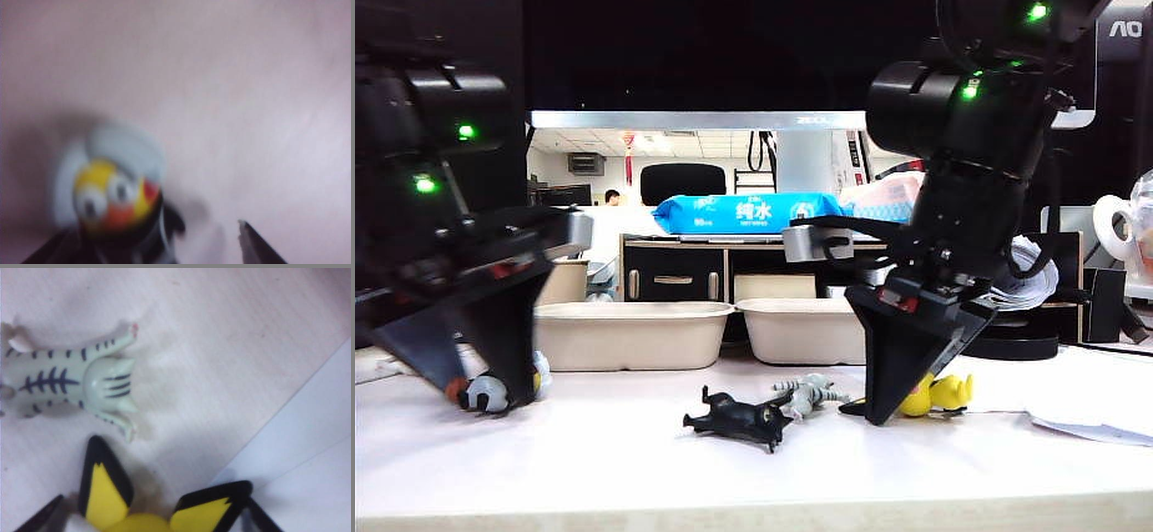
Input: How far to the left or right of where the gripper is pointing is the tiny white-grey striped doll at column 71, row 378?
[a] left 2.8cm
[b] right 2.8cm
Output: [a]
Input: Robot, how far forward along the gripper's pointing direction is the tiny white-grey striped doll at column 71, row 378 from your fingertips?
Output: 1.3cm
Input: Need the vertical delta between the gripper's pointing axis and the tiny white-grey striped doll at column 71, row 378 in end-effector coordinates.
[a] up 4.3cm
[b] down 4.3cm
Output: [a]
